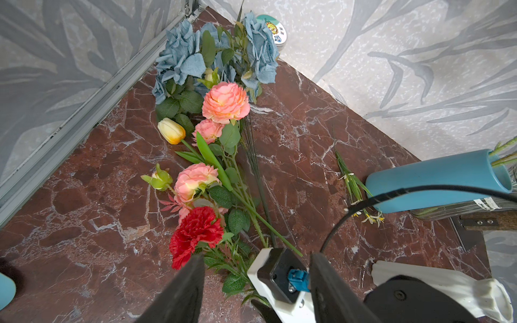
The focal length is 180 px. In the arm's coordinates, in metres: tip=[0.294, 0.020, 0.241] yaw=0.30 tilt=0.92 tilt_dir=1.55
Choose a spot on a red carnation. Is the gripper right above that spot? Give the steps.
Red carnation: pixel (196, 231)
Spot straight below the gripper: (210, 249)
Offset right in the image ≈ -0.019 m
Offset up in the image ≈ 0.020 m
Image right, in the arm's axes = (cos(yaw), sin(yaw)) = (cos(0.30), sin(0.30)) = (0.955, 0.296)
Image up, in the arm's axes = (-sin(yaw), cos(yaw)) = (-0.296, 0.955)
Move = offset right × image right + offset up × image up = -0.019 × (0.955, 0.296) + 0.020 × (-0.296, 0.955) = (-0.024, 0.013) m
New position = tip + move = (0.294, 0.020) + (-0.024, 0.013) = (0.270, 0.033) m
Length of the move = √((-0.024)² + 0.013²) = 0.027 m
Lined up (within 0.02 m)? 0.027 ≥ 0.02, so no
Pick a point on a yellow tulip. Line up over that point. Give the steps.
Yellow tulip: pixel (171, 130)
Spot straight below the gripper: (210, 249)
Offset right in the image ≈ -0.073 m
Offset up in the image ≈ 0.166 m
Image right, in the arm's axes = (cos(yaw), sin(yaw)) = (cos(0.30), sin(0.30)) = (0.955, 0.296)
Image up, in the arm's axes = (-sin(yaw), cos(yaw)) = (-0.296, 0.955)
Move = offset right × image right + offset up × image up = -0.073 × (0.955, 0.296) + 0.166 × (-0.296, 0.955) = (-0.119, 0.137) m
New position = tip + move = (0.294, 0.020) + (-0.119, 0.137) = (0.175, 0.157) m
Length of the move = √((-0.119)² + 0.137²) = 0.181 m
Lined up before moving (within 0.02 m)? 0.181 ≥ 0.02, so no
